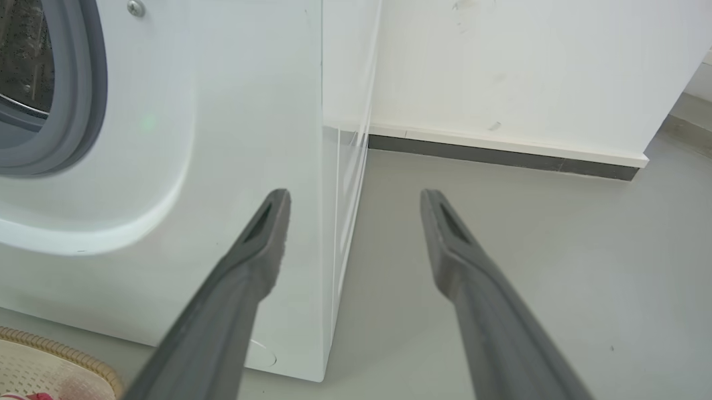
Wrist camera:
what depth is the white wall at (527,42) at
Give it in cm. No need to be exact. It's 66 cm away.
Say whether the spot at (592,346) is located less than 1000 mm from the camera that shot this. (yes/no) Yes
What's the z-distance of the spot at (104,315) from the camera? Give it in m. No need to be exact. The depth is 0.40 m.
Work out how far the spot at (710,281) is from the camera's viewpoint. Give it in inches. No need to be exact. The depth is 24 in.
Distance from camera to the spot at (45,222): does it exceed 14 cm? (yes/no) Yes
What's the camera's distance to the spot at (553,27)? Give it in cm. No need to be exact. I'd estimate 63 cm.
